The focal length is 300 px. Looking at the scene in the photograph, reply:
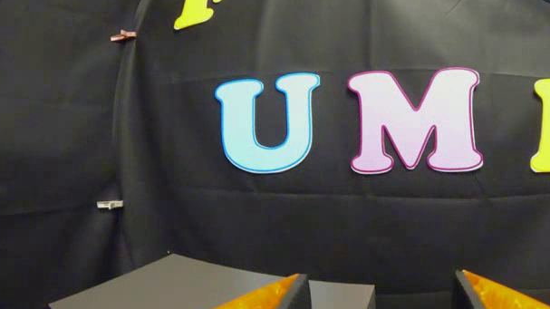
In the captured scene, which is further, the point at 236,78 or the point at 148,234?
the point at 148,234

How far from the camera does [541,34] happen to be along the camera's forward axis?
0.524 m

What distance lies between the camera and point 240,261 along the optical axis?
39.73 inches

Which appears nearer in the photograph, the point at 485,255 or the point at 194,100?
the point at 485,255

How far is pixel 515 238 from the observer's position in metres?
0.596

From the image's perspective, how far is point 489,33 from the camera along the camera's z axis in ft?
1.963

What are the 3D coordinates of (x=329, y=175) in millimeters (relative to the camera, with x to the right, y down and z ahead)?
(152, 67, 825)

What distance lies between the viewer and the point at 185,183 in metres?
1.093

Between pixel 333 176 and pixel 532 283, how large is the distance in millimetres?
744

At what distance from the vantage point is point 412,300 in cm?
73.4

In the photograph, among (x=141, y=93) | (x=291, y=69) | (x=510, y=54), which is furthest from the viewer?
(x=141, y=93)

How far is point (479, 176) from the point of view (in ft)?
2.093

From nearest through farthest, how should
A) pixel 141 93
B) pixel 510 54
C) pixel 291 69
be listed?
pixel 510 54, pixel 291 69, pixel 141 93

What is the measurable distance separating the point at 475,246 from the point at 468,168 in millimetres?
265

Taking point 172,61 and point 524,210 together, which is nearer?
point 524,210

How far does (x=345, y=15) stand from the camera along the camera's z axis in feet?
2.561

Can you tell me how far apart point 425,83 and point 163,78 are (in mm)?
971

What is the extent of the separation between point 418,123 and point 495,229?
41.2 cm

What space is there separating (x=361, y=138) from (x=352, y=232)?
312mm

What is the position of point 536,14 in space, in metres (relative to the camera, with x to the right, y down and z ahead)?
(0.702, -0.507, 0.521)

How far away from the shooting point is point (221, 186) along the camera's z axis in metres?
1.008

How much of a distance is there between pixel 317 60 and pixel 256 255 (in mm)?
743

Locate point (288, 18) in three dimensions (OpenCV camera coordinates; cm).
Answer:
(0.8, -49.2, 86.7)
